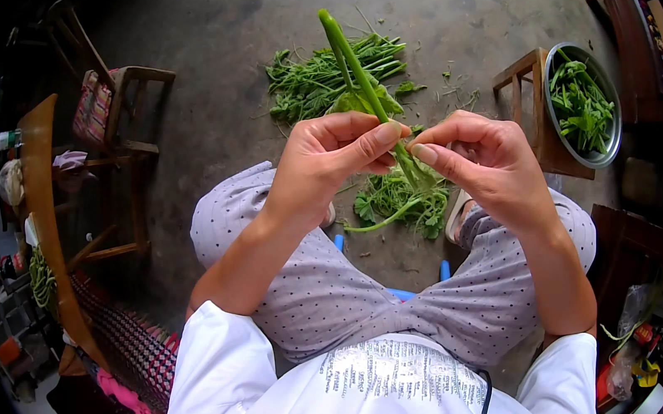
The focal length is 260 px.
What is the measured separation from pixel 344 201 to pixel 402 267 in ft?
0.908

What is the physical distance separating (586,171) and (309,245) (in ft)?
2.027

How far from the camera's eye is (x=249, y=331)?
270mm

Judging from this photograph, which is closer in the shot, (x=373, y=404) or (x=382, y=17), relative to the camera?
(x=373, y=404)

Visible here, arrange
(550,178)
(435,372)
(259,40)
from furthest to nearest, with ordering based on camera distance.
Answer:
(259,40), (550,178), (435,372)

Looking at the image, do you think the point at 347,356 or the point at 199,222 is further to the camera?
the point at 199,222

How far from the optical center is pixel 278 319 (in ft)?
1.172

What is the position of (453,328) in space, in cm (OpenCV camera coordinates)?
(20.1, 20.6, 36.0)

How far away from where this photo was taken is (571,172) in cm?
36.3

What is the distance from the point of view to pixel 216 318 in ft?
0.806

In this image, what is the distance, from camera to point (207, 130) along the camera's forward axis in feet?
2.573

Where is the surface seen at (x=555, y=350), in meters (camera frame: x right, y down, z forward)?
(0.265, 0.174, 0.180)

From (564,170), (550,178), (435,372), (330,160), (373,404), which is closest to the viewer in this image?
(330,160)

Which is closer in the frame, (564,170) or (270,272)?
(270,272)

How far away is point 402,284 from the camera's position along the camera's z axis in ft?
2.569

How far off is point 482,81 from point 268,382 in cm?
87.1

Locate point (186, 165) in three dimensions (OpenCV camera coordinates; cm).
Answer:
(-53.3, -15.0, 82.3)

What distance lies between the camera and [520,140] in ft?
0.445

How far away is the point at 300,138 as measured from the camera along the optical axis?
191 mm

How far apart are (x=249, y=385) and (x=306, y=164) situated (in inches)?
8.50

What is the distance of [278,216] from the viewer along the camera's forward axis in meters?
0.192

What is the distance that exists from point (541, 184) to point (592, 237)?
0.210 meters

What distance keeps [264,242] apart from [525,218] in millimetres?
199
